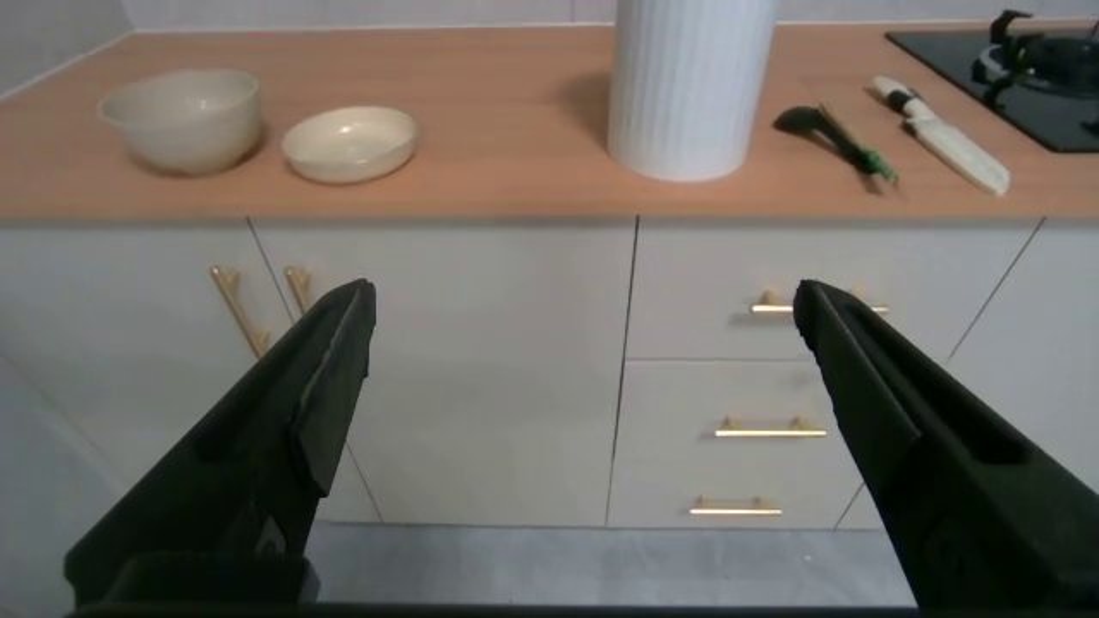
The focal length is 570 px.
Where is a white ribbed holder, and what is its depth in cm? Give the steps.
Position in the image: (691, 78)
Edges: (612, 81), (759, 93)
Size in pixels = √((759 − 612)² + (93 − 81)²) = 147 px
Real size ≈ 12.6 cm
Distance = focal length × real size ÷ size in pixels = 570 × 12.6 ÷ 147 = 48.9 cm
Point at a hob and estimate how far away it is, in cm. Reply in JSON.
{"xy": [1031, 50], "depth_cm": 70.1}
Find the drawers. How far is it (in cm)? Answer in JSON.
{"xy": [775, 371], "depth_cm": 66.5}
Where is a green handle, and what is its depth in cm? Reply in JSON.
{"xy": [874, 163], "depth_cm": 51.3}
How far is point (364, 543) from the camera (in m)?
1.037
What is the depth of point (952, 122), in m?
0.608
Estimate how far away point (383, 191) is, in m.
0.504
